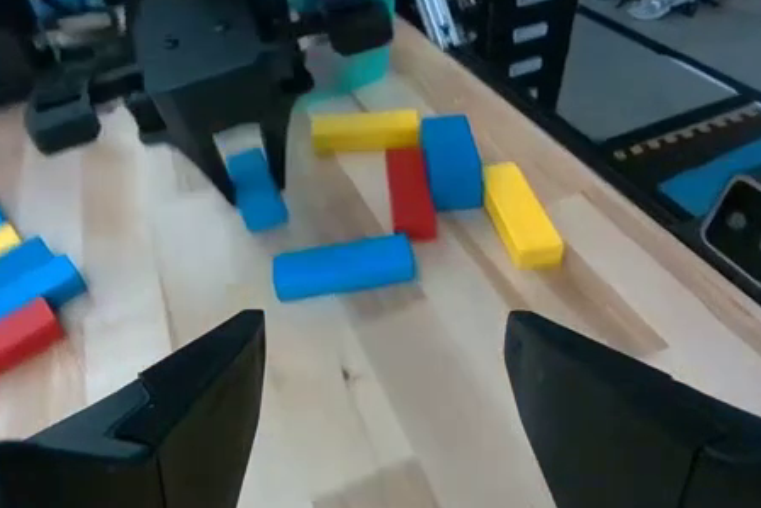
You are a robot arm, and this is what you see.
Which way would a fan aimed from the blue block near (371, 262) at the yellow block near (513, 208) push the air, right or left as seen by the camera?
Right.
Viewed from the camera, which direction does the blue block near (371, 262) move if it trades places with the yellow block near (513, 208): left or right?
Right.
